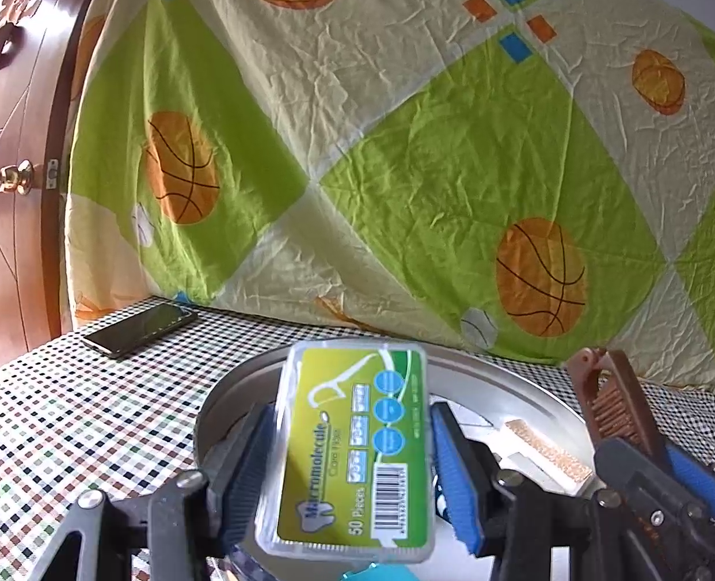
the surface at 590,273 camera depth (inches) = 16.4
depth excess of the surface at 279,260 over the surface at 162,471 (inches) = 11.0
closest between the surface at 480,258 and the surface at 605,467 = surface at 605,467
